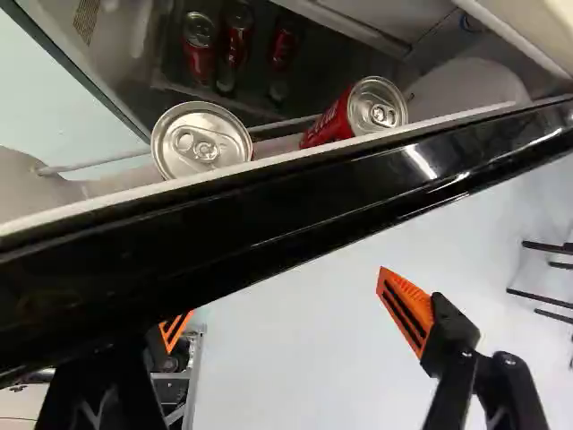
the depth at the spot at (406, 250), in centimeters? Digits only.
111

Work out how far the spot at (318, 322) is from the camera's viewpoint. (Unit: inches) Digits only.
38

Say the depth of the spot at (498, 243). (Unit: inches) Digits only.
53

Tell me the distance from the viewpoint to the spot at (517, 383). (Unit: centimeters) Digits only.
8

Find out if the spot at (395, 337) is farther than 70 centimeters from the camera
yes

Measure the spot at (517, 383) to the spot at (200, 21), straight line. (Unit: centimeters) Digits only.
51

